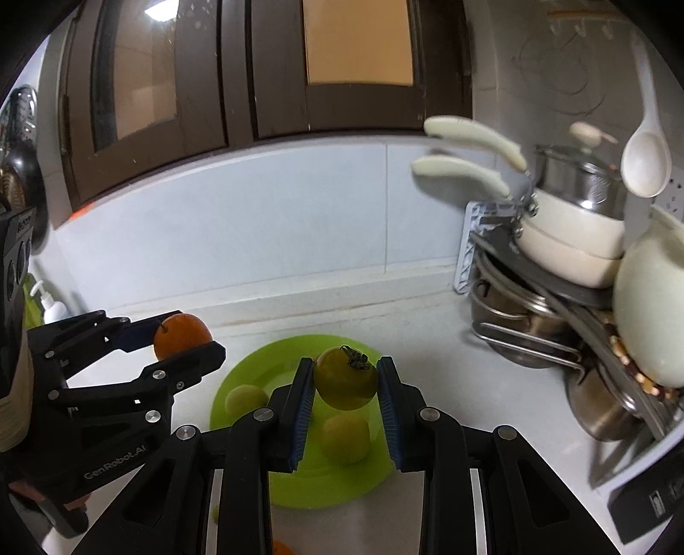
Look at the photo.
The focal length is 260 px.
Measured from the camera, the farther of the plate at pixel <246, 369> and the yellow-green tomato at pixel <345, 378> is the plate.
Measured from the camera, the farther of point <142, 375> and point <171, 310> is point <171, 310>.
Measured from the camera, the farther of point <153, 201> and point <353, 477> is point <153, 201>.
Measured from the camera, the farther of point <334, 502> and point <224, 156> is point <224, 156>.
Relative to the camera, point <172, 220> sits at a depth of 0.305 m.
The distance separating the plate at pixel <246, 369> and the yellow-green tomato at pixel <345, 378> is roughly 0.250 m.
